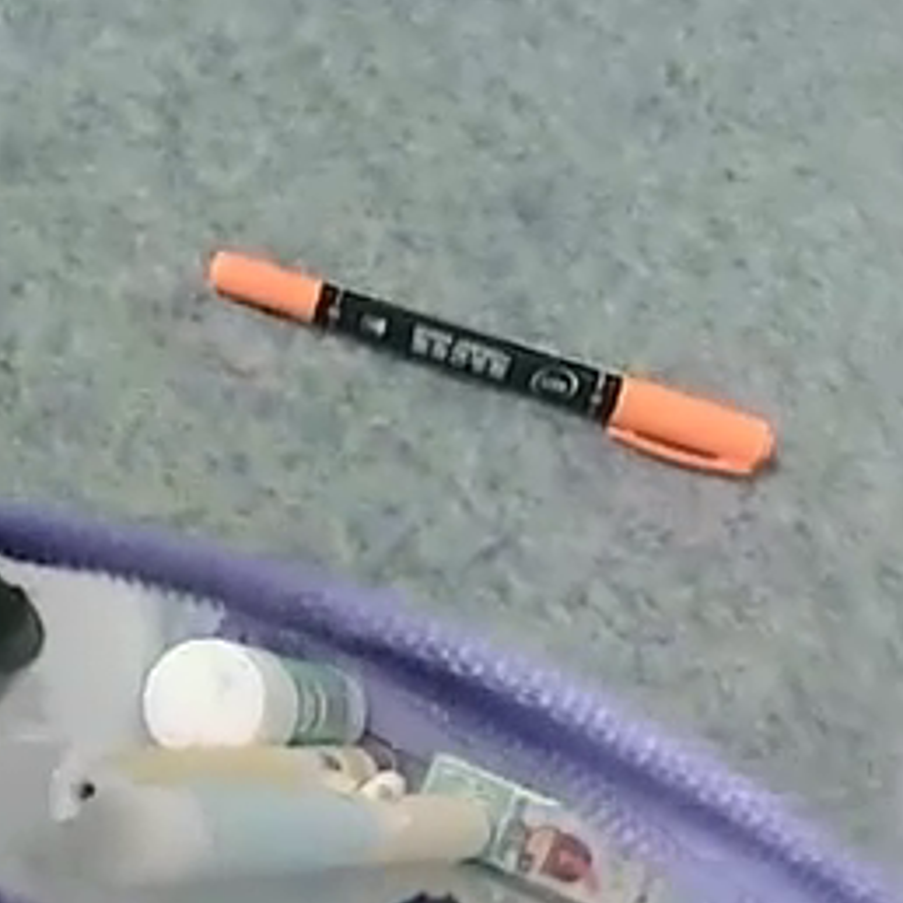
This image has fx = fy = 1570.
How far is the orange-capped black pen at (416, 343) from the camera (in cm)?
37.7
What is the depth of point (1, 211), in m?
0.367
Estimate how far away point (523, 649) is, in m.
0.357
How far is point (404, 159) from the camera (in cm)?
41.0
